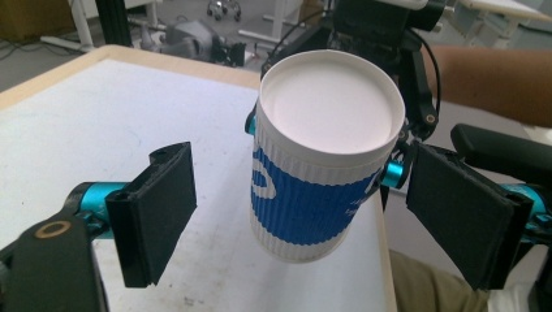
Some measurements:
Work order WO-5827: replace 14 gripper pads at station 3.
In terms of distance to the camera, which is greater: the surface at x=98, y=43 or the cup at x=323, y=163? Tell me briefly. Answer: The surface at x=98, y=43.
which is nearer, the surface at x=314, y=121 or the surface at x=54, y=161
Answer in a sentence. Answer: I'd say the surface at x=314, y=121.
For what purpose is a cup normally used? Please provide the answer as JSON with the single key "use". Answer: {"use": "holding beverages for drinking"}
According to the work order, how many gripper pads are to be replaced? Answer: The work order specifies that 14 gripper pads are to be replaced.
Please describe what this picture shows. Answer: The picture shows a white paper cup with a blue band positioned between black gripper fingers above a white tabletop, with another dark mechanical device and a person's arm behind it.
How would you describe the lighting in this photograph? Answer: The scene is evenly and adequately lit, so the main objects are clearly visible.
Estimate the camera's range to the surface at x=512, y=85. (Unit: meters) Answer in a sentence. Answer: The surface at x=512, y=85 sits about 0.282 meters away.
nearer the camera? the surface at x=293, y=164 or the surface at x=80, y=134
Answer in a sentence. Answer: The surface at x=293, y=164 is closer to the camera.
